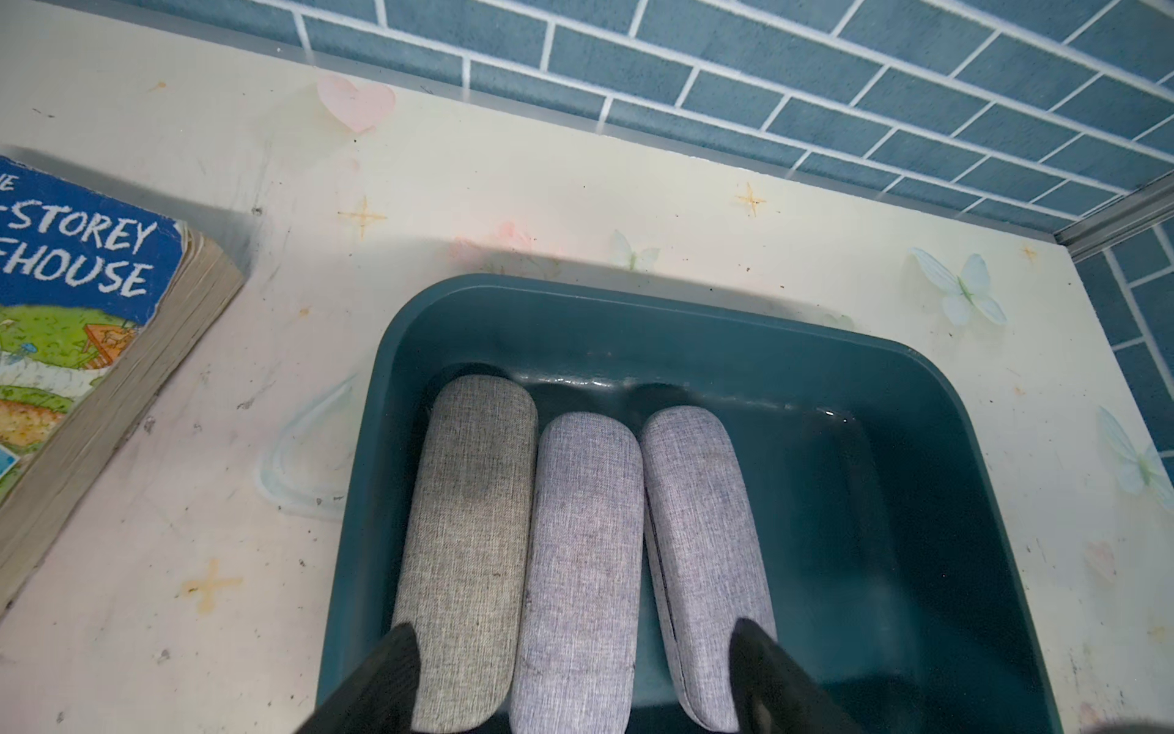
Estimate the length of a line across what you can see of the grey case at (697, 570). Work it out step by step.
Physical size ≈ 6.2 cm
Edges: (652, 579), (761, 558)
Size in the image = √((761 - 652)² + (579 - 558)²) = 111 px
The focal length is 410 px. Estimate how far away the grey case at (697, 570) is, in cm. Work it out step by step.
Depth = focal length × physical size / size in the image = 410 × 6.2 / 111 = 22.9 cm
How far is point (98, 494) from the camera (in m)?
0.198
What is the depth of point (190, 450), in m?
0.213
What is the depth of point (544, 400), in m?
0.263
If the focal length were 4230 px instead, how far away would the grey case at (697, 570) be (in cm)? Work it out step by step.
Depth = focal length × physical size / size in the image = 4230 × 6.2 / 111 = 236.3 cm
